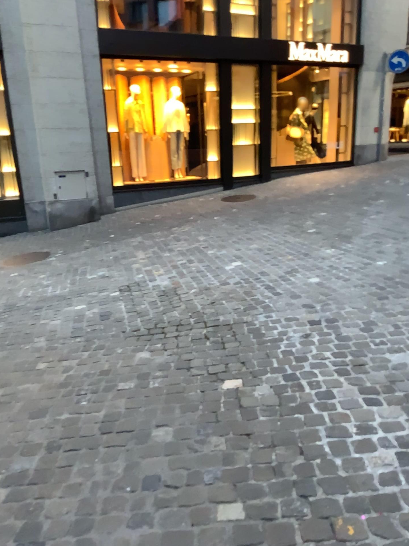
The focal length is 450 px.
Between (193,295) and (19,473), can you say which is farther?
(193,295)

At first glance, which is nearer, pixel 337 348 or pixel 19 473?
pixel 19 473

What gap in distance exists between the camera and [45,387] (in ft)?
8.96

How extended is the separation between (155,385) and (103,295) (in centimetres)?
206

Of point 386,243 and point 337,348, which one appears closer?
point 337,348

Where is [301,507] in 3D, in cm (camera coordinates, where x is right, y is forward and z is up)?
(34, 159, -82)

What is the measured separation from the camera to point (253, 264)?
4794 millimetres

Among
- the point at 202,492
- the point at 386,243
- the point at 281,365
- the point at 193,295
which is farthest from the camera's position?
the point at 386,243

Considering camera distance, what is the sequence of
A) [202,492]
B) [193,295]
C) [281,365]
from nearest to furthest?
[202,492] → [281,365] → [193,295]

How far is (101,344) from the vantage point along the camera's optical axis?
3304 millimetres

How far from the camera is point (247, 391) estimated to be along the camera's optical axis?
7.91ft

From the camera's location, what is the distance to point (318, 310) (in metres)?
3.41

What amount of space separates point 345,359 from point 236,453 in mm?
1011

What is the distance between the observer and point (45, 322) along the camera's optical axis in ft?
12.9

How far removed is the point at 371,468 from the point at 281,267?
2981mm

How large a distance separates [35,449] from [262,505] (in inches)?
43.5

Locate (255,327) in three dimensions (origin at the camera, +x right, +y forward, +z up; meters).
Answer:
(0.37, 3.25, -0.39)

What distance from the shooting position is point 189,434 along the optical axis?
208 cm

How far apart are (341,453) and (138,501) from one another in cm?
82

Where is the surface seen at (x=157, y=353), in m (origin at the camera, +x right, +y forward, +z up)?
(-0.32, 3.04, -0.54)

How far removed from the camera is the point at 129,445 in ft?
6.72

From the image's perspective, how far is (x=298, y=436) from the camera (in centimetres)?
197

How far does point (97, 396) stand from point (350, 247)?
3335 mm
